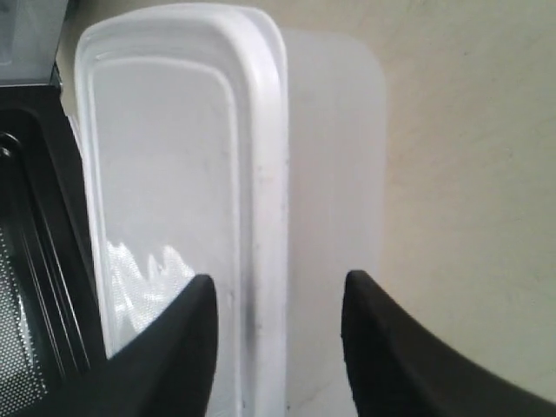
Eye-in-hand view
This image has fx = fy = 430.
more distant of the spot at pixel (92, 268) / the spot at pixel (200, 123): the spot at pixel (92, 268)
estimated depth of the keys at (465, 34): not visible
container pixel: (166, 174)
